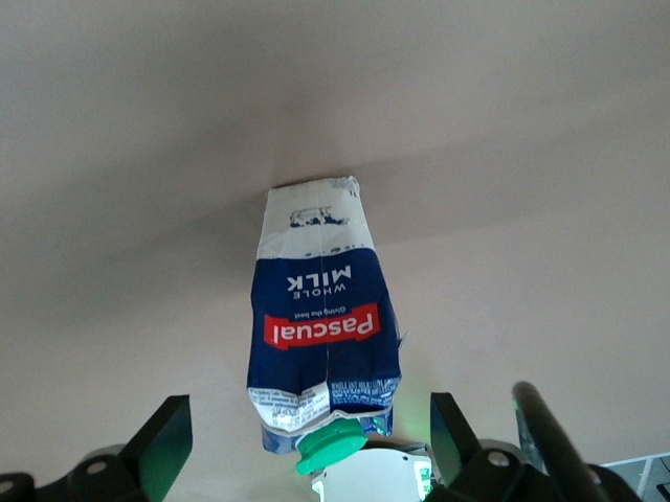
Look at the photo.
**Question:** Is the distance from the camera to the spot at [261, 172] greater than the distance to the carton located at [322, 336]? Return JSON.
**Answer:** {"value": true}

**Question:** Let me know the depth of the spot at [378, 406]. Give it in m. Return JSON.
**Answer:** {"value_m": 0.170}

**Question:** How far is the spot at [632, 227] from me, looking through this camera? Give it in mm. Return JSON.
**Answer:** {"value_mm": 376}

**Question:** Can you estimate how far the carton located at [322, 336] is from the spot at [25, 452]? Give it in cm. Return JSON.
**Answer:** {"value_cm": 60.2}

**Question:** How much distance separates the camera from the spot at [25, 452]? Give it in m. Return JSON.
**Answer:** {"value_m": 0.549}

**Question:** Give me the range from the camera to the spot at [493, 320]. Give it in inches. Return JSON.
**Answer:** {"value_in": 17.5}

